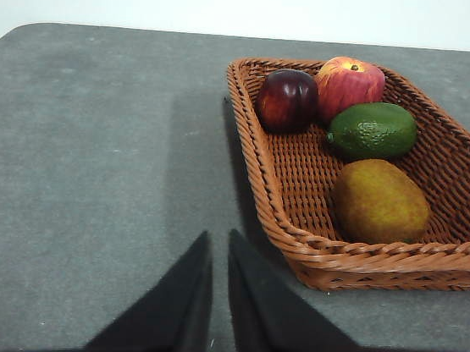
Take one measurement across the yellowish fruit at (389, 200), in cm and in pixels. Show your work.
Physical size: about 6.3 cm
Opposite edges: (333, 202), (426, 200)
Size in pixels = sqrt((426 - 333)^2 + (202 - 200)^2) = 93 px
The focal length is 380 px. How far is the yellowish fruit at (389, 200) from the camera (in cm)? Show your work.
Depth = focal length * physical size / size in pixels = 380 * 6.3 / 93 = 25.7 cm
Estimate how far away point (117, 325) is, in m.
0.074
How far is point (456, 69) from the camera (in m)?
0.655
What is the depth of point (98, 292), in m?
0.235
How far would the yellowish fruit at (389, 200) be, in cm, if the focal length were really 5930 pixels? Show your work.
Depth = focal length * physical size / size in pixels = 5930 * 6.3 / 93 = 401.7 cm
